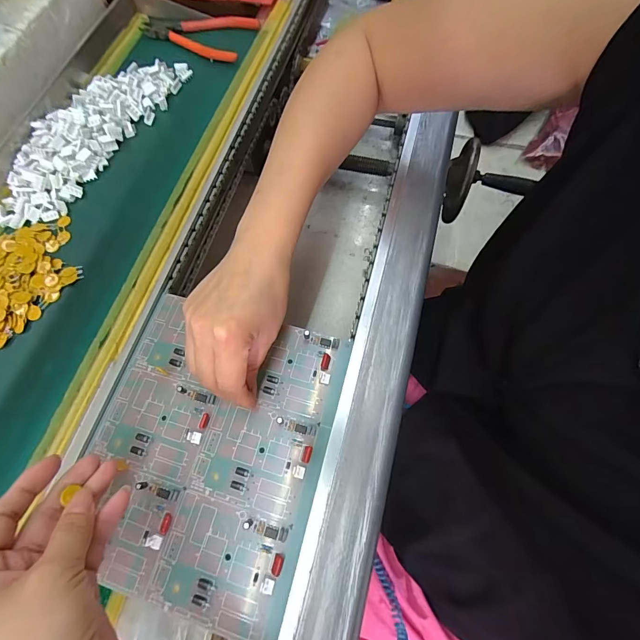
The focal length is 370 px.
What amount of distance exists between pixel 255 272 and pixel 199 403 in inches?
4.85

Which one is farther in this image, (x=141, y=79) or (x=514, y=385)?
(x=141, y=79)

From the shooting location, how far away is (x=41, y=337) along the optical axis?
30.6 cm

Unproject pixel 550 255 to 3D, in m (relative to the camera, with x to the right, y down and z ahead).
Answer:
(0.139, -0.040, 0.233)

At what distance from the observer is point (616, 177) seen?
0.195m

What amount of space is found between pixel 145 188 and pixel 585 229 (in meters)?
0.375

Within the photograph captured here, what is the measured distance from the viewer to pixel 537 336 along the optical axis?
0.240m

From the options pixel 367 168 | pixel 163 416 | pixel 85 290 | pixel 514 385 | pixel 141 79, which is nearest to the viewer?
pixel 514 385

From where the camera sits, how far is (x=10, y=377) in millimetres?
293

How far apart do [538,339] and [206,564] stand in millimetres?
266

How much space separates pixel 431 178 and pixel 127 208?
0.306 meters

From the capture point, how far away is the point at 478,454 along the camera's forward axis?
0.971 feet

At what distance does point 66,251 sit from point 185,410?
0.196 meters

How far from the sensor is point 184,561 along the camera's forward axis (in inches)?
10.00

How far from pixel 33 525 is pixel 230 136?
1.257 feet

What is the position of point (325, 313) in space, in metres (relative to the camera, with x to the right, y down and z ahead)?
(0.005, -0.008, 0.440)

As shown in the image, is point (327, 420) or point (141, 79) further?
point (141, 79)

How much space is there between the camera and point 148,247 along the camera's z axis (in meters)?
0.336

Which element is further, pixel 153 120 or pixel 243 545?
pixel 153 120

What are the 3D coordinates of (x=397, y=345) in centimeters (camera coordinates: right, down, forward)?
(6.2, 2.1, 30.2)

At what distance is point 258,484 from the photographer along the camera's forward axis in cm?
27.4

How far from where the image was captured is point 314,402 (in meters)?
0.297

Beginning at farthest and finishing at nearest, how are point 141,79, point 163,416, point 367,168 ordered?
point 367,168 > point 141,79 > point 163,416
